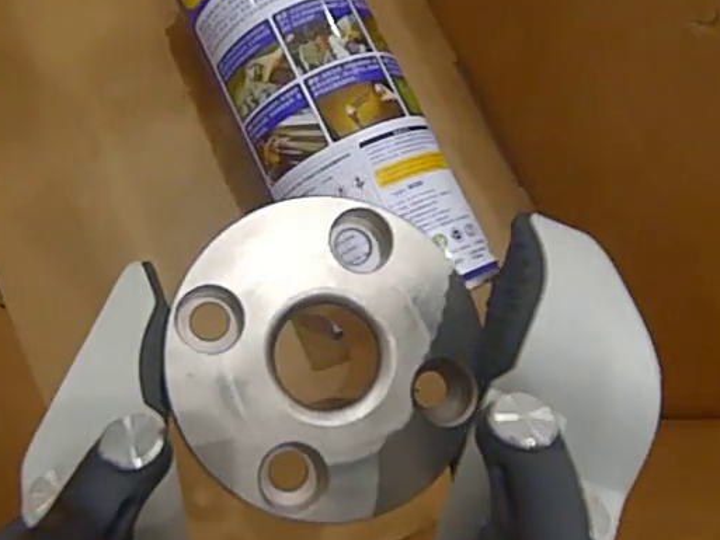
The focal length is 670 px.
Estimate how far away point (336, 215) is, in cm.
11.1
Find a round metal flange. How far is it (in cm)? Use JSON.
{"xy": [309, 359], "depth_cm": 25.7}
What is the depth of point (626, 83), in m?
0.215
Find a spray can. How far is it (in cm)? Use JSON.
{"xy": [323, 86], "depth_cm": 22.1}
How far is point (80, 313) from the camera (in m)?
0.263
